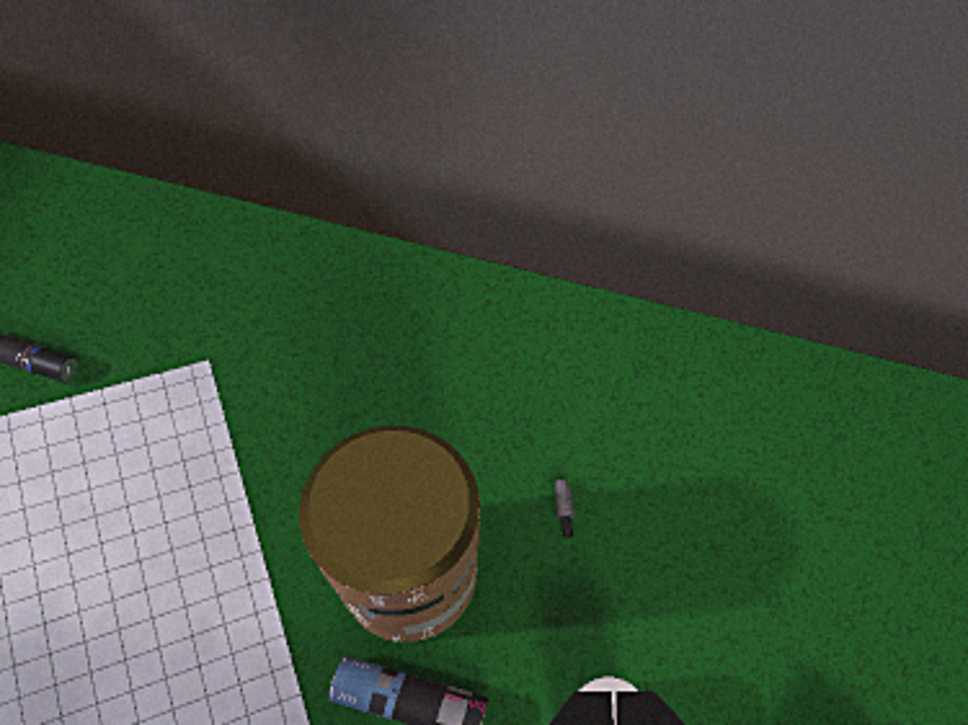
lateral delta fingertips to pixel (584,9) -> 0.8 cm left
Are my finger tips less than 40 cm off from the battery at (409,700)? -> yep
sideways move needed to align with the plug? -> 1.8 cm left
